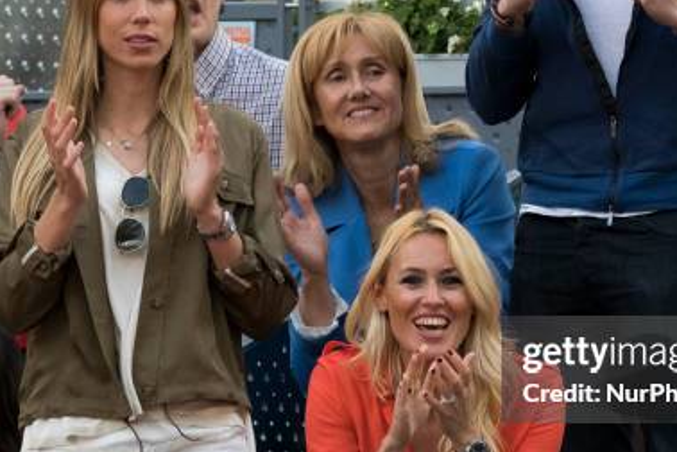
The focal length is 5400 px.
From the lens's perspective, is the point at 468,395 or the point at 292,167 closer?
the point at 468,395

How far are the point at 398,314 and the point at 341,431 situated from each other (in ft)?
1.00

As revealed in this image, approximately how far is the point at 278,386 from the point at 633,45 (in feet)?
6.68

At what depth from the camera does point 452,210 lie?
13771mm

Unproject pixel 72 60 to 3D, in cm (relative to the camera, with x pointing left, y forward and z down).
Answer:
(64, 1295, -40)

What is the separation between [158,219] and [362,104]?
1510mm

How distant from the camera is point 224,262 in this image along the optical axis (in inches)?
485

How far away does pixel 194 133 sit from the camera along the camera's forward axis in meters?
12.7

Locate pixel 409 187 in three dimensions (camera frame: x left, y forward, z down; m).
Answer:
(-0.17, 13.36, -0.10)

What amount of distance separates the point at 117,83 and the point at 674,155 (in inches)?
53.2

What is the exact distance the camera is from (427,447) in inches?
484

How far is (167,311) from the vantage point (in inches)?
491

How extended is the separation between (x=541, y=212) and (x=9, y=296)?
1618mm

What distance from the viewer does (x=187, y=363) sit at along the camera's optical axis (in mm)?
12426

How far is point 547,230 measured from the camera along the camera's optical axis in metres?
13.2

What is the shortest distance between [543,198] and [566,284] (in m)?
0.36

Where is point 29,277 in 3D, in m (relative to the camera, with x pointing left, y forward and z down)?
(0.70, 12.25, 0.12)

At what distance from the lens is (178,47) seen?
13039 mm

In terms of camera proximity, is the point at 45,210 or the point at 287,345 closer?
the point at 45,210

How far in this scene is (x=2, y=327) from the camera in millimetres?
13815
